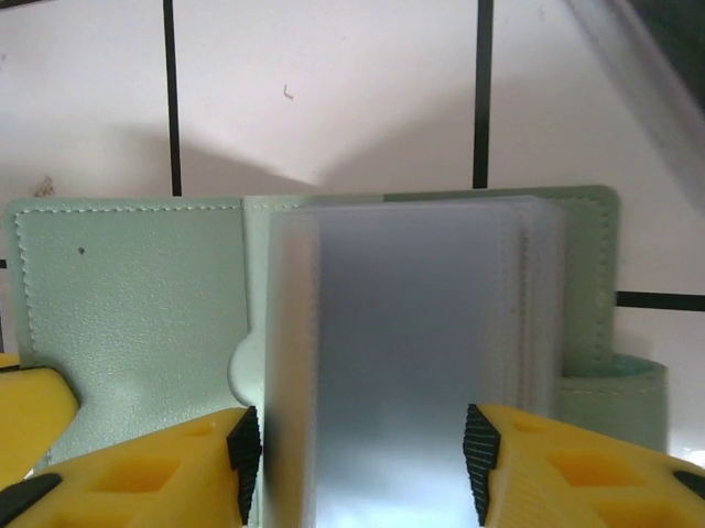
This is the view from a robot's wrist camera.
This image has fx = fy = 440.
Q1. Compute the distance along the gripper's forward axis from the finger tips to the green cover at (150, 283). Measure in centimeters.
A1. The green cover at (150, 283): 4.0 cm.

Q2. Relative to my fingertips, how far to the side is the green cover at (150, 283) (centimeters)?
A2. 5.9 cm left, roughly.

